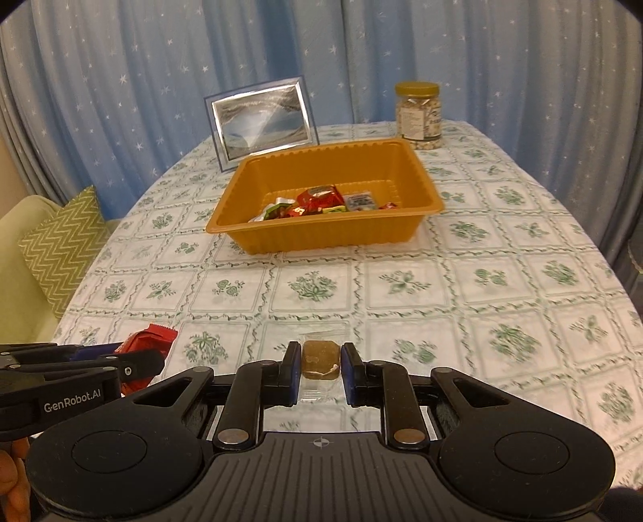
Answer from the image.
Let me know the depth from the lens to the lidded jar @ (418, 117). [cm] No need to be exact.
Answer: 51 cm
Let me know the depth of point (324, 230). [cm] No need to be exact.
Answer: 33 cm
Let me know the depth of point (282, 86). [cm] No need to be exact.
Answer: 53 cm
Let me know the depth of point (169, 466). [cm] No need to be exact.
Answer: 4 cm
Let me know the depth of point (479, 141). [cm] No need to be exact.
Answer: 56 cm
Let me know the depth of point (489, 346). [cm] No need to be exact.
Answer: 24 cm
